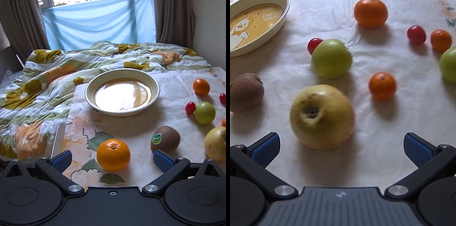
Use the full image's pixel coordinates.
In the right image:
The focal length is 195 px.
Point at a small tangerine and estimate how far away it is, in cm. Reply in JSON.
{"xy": [382, 86], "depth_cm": 22.5}
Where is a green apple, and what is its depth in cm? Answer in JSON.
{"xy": [331, 58], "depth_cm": 23.6}
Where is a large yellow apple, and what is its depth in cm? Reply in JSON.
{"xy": [321, 116], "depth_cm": 17.8}
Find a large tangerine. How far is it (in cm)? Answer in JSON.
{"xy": [371, 12], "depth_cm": 29.0}
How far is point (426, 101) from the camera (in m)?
0.233
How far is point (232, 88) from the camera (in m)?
0.231
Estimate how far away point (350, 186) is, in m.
0.188
